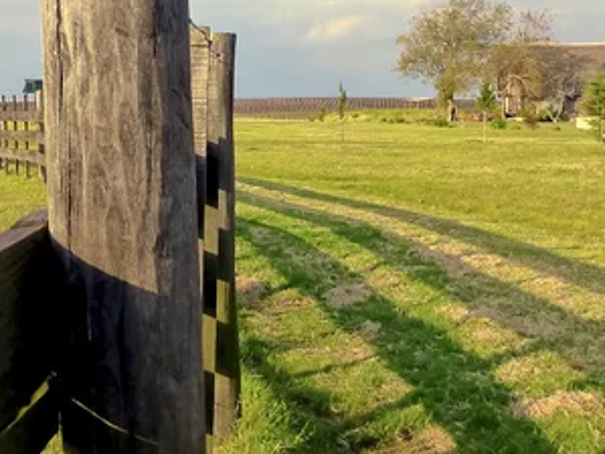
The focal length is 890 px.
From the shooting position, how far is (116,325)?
1.57 meters

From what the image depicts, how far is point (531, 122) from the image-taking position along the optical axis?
5078cm

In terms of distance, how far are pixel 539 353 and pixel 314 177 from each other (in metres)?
15.7

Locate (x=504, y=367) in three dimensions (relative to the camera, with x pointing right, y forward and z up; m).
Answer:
(1.35, 5.99, -0.93)

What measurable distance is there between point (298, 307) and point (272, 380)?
1834mm

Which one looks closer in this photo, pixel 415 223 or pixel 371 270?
pixel 371 270

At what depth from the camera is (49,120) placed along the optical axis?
1573mm

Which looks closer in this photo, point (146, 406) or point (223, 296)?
point (146, 406)

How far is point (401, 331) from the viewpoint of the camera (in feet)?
22.6

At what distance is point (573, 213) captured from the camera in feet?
48.4

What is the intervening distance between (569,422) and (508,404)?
0.43 meters

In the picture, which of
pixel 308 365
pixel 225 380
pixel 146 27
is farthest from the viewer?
pixel 308 365

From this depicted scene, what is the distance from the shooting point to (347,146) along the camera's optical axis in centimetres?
3295

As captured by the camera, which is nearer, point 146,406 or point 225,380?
point 146,406

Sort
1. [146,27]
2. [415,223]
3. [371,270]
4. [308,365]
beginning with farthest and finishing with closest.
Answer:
[415,223], [371,270], [308,365], [146,27]

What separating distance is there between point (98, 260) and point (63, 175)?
16cm

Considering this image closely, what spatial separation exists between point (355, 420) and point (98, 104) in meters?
3.98

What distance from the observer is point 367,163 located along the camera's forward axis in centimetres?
2554

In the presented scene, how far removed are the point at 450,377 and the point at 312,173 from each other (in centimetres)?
1711

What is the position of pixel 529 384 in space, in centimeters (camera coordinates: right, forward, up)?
(143, 567, -98)

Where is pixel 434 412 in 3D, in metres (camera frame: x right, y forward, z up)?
(0.77, 5.27, -1.07)

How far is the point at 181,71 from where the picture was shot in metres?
1.61

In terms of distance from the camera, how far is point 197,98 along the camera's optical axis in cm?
507
